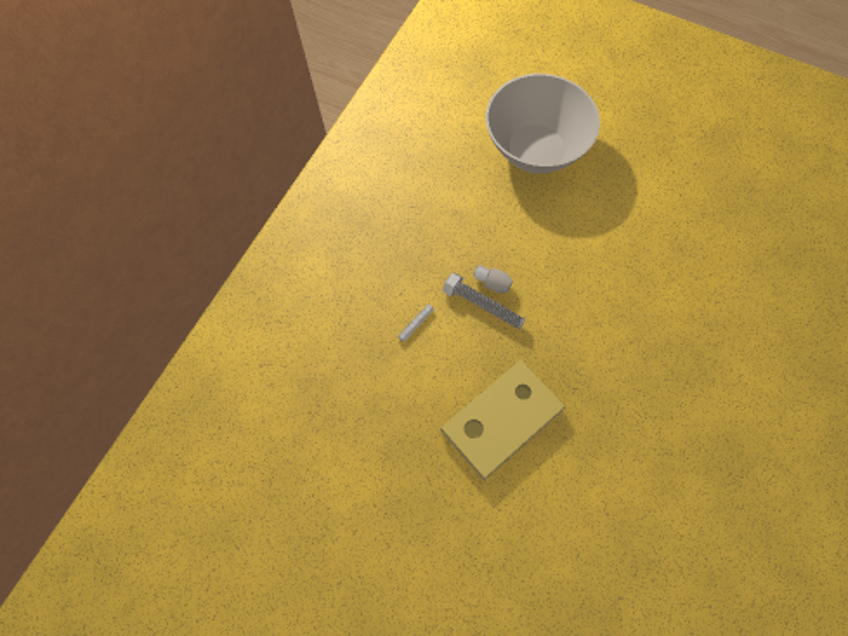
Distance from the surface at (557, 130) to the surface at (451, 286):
20.6cm
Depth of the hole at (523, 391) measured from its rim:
1.0cm
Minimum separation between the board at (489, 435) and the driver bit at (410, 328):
8.0cm
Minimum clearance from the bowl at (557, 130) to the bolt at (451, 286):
11.5cm
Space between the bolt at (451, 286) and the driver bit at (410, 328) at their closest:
1.6cm
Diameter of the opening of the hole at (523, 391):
1.4cm
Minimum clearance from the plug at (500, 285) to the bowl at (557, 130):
9.7cm
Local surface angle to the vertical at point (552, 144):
89°
